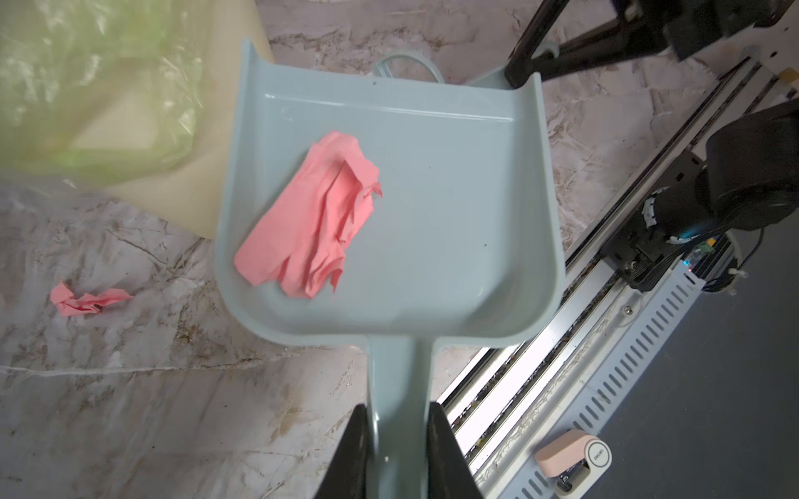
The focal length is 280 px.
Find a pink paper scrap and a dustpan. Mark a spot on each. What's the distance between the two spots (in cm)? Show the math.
Pink paper scrap: at (295, 245), depth ~ 10.6 cm
Dustpan: at (453, 276), depth ~ 12.0 cm
Gap in the image plane ~ 6.3 cm
Depth gap = 12.0 - 10.6 = 1.4 cm
Total distance = sqrt(gap in the image plane**2 + depth gap**2) = sqrt(6.3**2 + 1.4**2) = 6.5 cm
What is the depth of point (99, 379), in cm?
31.2
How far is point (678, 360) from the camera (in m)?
0.33
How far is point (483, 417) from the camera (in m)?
0.31
